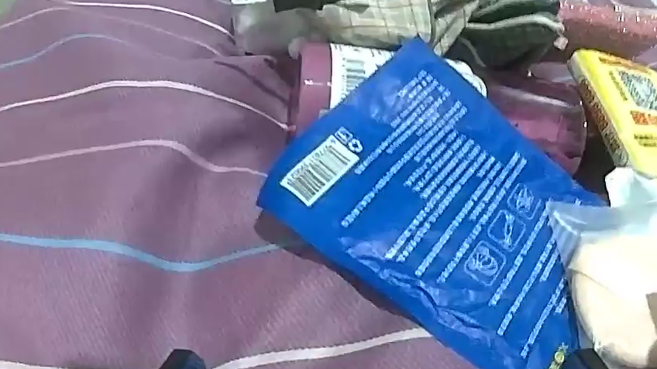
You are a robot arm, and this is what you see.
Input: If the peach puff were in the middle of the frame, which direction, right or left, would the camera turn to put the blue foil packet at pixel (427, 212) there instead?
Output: Left
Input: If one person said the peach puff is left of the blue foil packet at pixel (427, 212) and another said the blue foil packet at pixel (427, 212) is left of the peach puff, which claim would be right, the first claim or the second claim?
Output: The second claim
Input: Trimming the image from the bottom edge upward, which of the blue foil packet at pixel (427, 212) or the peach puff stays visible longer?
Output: The blue foil packet
